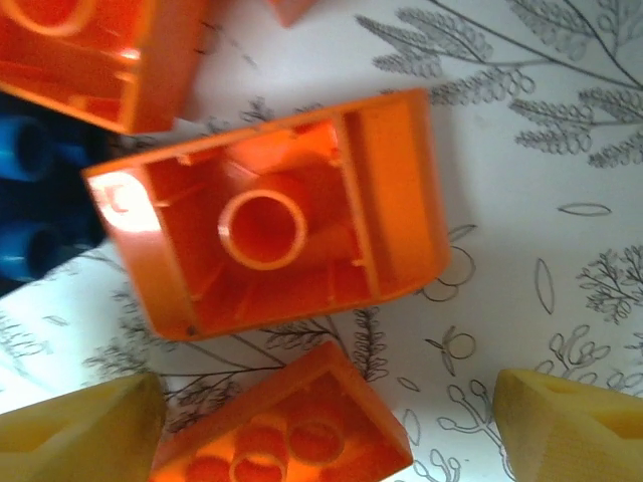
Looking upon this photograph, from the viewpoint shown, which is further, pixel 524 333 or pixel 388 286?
pixel 524 333

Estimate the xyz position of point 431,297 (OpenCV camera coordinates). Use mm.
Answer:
(24, 13, 88)

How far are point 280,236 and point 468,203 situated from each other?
0.130 ft

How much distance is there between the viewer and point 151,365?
0.308 feet

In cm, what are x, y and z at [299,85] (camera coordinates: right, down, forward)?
(-0.5, -3.0, 7.5)

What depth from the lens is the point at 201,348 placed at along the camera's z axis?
92 millimetres

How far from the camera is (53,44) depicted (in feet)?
0.205

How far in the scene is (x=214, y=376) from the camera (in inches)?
3.72

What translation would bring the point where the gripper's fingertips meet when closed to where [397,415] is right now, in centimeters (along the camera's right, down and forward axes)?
(1.7, 0.8, 0.4)

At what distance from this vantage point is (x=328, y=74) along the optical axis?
0.245 ft

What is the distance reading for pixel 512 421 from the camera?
3.36 inches

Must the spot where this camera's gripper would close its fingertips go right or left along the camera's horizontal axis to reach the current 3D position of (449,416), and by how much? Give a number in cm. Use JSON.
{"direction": "right", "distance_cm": 3.0}

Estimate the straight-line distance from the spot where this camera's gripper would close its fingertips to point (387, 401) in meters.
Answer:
0.015

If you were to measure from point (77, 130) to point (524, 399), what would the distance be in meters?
0.100

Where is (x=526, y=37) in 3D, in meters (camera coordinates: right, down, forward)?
(0.038, -0.038, 0.072)

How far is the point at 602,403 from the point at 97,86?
107 millimetres

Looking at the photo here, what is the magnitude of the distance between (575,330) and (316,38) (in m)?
0.085

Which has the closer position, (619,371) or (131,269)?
(131,269)

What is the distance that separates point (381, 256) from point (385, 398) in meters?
0.047

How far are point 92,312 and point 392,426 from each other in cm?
7.3

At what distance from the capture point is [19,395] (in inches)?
3.82

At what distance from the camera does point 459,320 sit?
0.089m

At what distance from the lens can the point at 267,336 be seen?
9.1 cm
